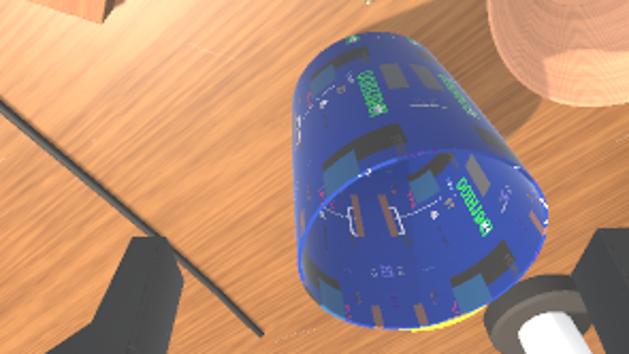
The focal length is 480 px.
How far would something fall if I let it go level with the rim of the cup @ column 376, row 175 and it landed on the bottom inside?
about 11.0cm
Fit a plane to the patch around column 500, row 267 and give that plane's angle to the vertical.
about 0°
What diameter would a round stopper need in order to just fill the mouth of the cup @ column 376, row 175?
about 9.6cm
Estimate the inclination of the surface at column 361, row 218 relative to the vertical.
about 2°
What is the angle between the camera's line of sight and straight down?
about 39°
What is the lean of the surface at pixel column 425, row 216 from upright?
about 2°
